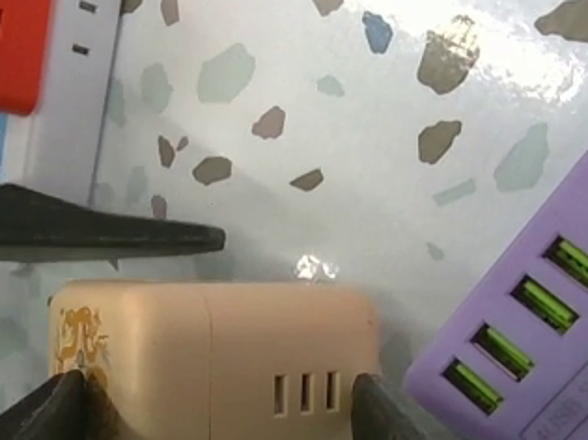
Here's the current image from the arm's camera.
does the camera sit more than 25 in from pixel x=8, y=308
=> No
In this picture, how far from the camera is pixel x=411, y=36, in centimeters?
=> 19 cm
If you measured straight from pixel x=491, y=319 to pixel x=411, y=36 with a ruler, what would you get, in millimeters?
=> 80 mm
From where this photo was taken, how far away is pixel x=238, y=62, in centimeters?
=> 22 cm
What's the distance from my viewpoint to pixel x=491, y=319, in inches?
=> 6 in
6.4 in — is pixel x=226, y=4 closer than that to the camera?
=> No
